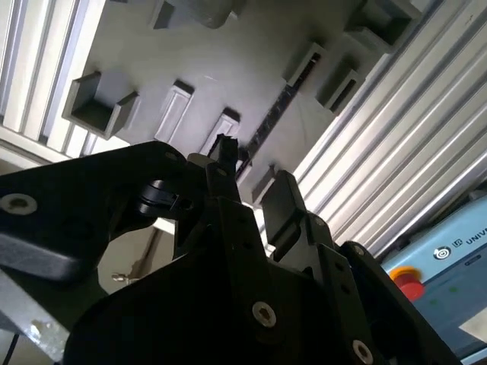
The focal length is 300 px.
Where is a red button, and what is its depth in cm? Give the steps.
Location: (409, 285)
Edge pixels: (400, 274), (419, 296)
Apparent size = √((419 − 400)² + (296 − 274)²) = 29 px
Actual size ≈ 2.9 cm
Depth = focal length × actual size / apparent size = 300 × 2.9 / 29 = 30.0 cm
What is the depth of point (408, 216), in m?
0.331
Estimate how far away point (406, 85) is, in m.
0.263
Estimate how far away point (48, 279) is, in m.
0.062
